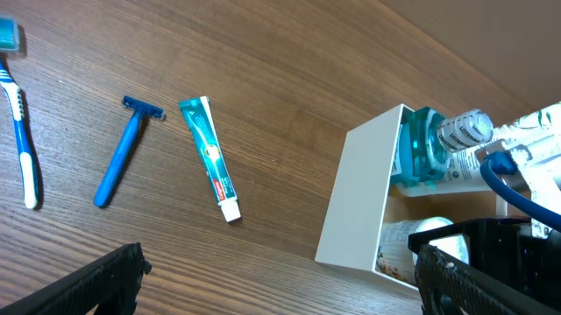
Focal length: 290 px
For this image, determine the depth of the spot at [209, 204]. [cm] 30.8
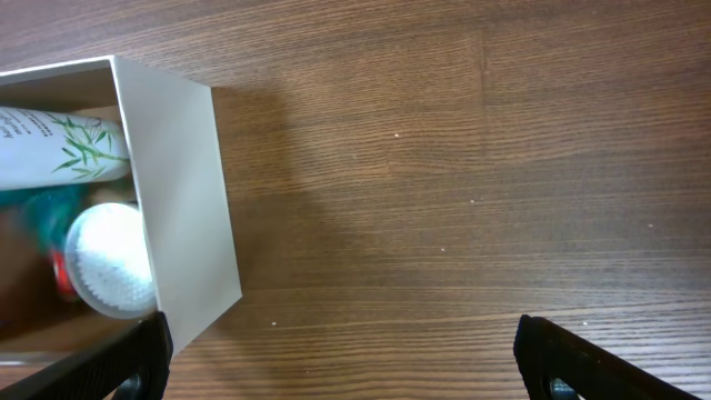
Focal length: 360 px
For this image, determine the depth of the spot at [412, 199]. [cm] 28.9
